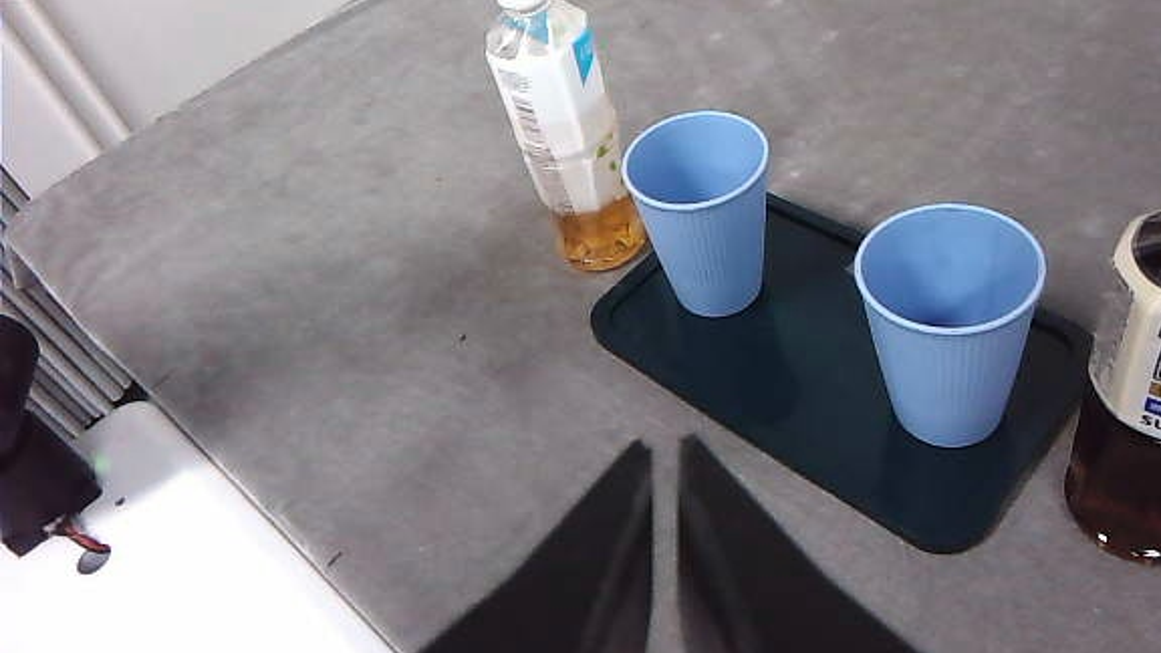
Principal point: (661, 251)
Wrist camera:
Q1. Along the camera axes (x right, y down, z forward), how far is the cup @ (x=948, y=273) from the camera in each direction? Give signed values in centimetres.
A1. [14.7, 1.1, 46.5]

